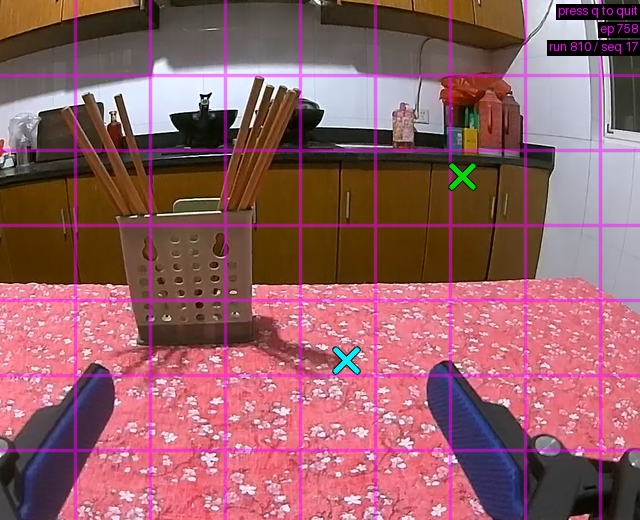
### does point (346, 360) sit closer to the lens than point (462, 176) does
Yes

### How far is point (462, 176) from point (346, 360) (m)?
1.484

